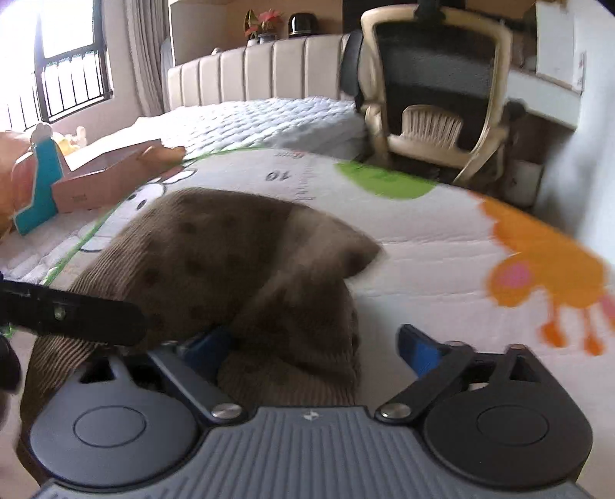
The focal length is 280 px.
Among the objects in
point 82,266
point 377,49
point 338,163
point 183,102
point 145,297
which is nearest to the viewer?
point 145,297

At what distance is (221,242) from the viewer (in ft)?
0.486

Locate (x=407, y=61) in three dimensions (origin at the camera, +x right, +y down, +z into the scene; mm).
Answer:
(305, -624, 715)

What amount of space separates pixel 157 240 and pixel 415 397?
139 mm

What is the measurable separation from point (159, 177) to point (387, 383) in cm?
45.7

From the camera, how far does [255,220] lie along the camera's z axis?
0.510ft

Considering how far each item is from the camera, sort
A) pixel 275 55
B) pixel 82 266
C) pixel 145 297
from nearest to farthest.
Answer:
pixel 145 297
pixel 82 266
pixel 275 55

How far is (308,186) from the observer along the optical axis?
316mm

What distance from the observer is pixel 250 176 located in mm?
349

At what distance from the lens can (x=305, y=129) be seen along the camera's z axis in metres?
0.685

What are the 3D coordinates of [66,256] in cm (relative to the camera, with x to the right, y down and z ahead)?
(-32.4, -0.5, 28.2)

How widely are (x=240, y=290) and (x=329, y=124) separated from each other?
0.742m

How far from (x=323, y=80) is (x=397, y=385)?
4.420 ft

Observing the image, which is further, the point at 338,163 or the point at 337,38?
the point at 337,38

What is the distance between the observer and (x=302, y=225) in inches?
6.14

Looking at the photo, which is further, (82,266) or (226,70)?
(226,70)

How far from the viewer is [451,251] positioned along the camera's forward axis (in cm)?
23.1

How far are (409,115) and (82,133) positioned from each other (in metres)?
2.111

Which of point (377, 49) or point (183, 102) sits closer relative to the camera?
point (377, 49)

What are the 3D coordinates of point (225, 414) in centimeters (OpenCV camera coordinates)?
(-1.8, 3.4, 5.5)

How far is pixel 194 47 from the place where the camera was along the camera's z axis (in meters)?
1.531

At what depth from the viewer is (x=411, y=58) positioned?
0.699 metres
